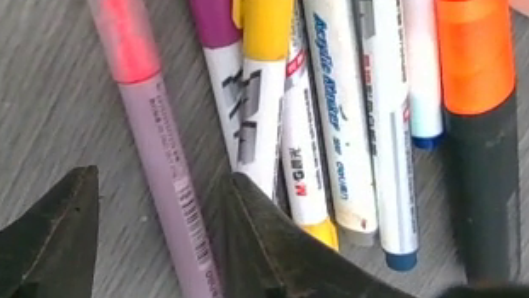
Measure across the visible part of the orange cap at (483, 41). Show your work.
Actual size ≈ 1.9 cm
Endpoints: (442, 46), (511, 39)
Apparent size = sqrt((511 - 442)^2 + (46 - 39)^2) = 69 px
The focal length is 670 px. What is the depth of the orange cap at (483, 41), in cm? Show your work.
Distance = focal length * actual size / apparent size = 670 * 1.9 / 69 = 18.4 cm
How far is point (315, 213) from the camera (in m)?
0.19
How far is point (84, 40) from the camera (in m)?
0.16
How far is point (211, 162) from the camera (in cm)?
18.5
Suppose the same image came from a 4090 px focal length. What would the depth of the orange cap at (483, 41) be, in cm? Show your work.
Distance = focal length * actual size / apparent size = 4090 * 1.9 / 69 = 112.6 cm
